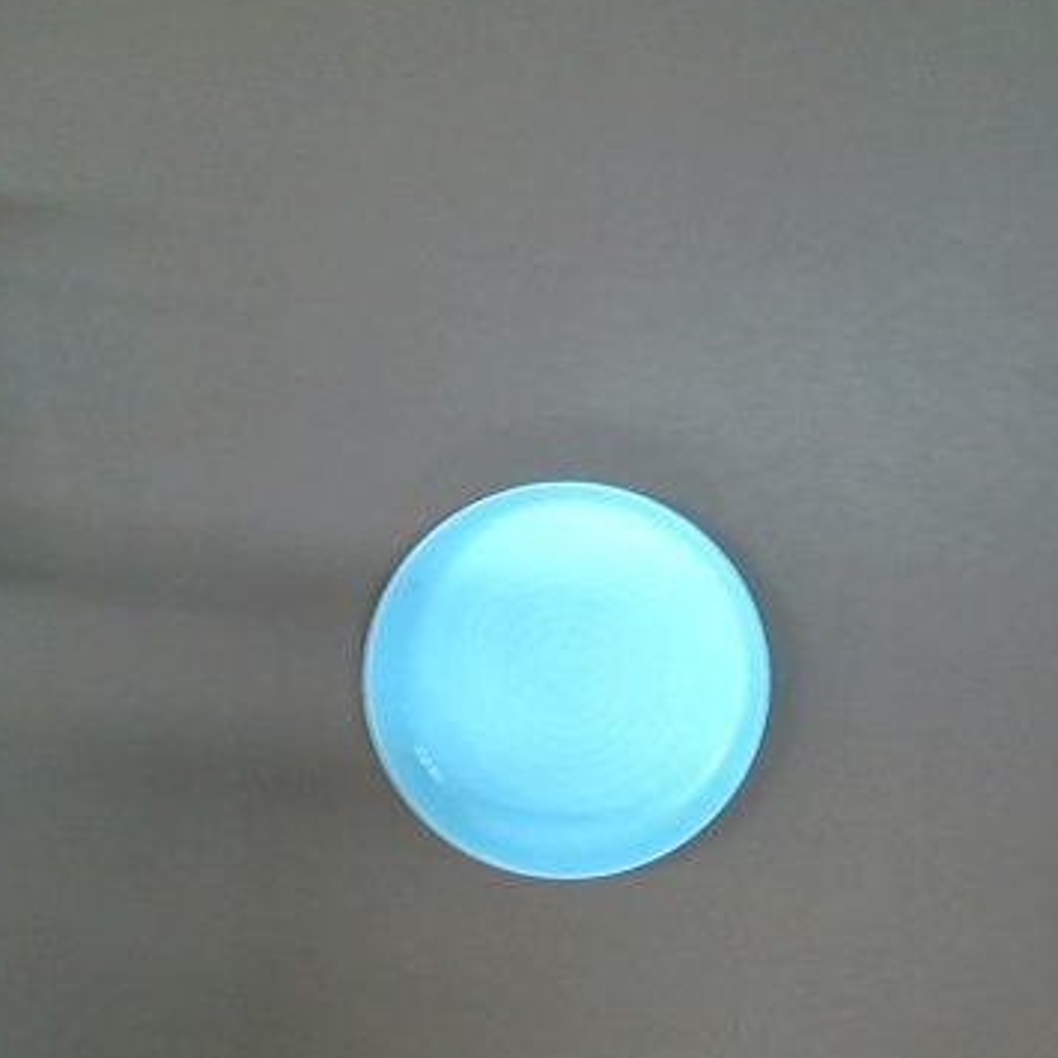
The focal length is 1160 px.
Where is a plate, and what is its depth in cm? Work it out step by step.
Pixel: (564, 645)
Endpoints: (365, 680), (767, 680)
Size in the image = 767 - 365 = 402 px
True size ≈ 18.4 cm
Depth = focal length × true size / size in the image = 1160 × 18.4 / 402 = 53.1 cm
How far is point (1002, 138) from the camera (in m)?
0.501
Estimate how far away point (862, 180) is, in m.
0.504
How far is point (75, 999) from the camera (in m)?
0.563
